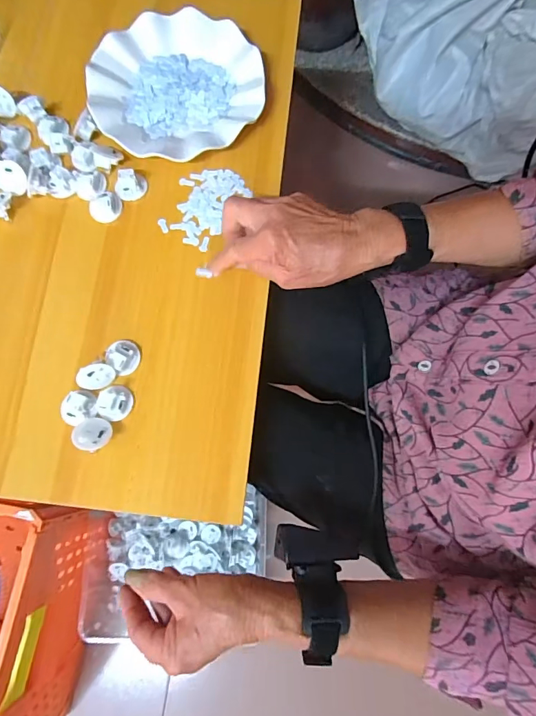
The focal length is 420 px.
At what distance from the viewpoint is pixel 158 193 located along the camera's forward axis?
0.448 meters

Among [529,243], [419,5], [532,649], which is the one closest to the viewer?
[532,649]

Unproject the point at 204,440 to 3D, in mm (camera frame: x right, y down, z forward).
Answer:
(-59, 76, 390)

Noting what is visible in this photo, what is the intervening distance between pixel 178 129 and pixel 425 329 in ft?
1.104

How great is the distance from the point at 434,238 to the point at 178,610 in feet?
1.214

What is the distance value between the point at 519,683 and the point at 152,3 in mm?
767

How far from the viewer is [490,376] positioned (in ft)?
1.086

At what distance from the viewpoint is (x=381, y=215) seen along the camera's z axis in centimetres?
37.1

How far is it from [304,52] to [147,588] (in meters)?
1.142

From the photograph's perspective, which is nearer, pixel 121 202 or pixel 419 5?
pixel 121 202

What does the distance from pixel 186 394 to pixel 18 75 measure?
0.443m

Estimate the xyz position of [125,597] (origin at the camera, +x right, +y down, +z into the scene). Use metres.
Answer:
(-0.125, 0.211, 0.371)

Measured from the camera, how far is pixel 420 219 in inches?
13.75

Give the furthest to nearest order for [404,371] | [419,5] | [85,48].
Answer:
[419,5]
[85,48]
[404,371]

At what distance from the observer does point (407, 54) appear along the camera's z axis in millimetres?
824

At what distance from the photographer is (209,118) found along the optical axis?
455 millimetres

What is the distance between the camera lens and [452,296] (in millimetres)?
468

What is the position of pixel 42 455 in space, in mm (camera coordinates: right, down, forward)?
(-199, 86, 371)

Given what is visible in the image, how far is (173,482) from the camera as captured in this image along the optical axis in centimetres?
37.6

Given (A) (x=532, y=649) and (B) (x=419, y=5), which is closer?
(A) (x=532, y=649)

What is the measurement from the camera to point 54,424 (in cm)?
38.1

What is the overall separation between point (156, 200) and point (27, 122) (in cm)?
17.2
